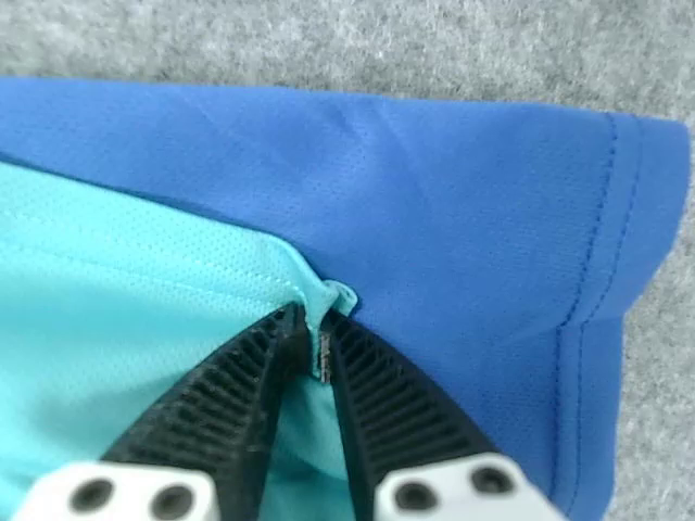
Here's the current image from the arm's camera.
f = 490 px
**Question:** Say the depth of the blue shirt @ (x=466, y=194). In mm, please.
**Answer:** Estimated at 115 mm.

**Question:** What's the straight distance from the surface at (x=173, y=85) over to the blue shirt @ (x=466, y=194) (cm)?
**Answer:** My estimate is 7.1 cm.

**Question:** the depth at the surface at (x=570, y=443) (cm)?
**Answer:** Its depth is about 13.4 cm.

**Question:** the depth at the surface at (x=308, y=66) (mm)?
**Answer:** Its depth is about 118 mm.

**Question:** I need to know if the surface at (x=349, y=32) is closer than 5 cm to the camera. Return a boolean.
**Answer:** false

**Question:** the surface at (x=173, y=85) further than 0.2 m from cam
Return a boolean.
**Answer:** false

